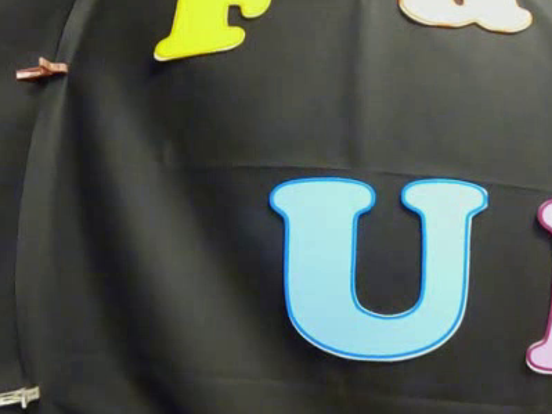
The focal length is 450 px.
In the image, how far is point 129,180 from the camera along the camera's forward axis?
796 millimetres

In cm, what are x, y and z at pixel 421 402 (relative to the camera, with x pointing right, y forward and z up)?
(22.1, 59.4, -32.9)

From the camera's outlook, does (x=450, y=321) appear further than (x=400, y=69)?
No

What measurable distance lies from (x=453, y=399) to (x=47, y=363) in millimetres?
729

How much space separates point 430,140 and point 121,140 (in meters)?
0.552

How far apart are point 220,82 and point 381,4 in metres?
0.336

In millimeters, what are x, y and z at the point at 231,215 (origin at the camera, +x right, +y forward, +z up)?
(-73, 746, -14)

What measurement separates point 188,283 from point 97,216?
0.789ft

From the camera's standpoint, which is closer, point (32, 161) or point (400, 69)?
point (400, 69)

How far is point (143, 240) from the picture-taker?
0.760 m

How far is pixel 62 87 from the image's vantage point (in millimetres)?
895

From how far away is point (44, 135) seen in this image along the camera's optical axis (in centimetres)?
85.3

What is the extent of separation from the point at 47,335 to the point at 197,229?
0.371m

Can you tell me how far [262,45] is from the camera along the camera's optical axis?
79.2 centimetres

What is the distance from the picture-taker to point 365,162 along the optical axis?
0.697 metres

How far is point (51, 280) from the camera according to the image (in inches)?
30.65

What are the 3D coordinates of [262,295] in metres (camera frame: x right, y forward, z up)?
(-0.023, 0.706, -0.160)

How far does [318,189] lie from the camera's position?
0.708 metres

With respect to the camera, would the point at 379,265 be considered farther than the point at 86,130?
No

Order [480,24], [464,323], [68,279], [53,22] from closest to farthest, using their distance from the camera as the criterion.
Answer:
[464,323] < [480,24] < [68,279] < [53,22]

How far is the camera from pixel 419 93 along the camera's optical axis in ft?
2.274

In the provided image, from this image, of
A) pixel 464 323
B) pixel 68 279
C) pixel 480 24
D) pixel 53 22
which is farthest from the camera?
pixel 53 22

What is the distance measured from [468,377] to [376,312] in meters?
0.183
